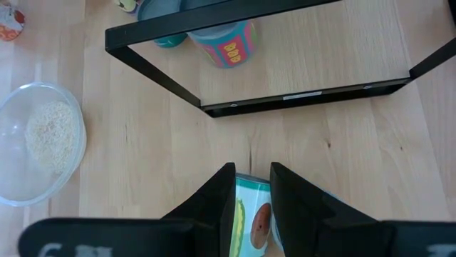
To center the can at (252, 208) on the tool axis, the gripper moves 0.9 cm right and 7.8 cm down.
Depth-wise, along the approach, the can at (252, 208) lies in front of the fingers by 7.1 cm.
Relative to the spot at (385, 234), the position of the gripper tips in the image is higher.
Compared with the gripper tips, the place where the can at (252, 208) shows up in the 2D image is lower.
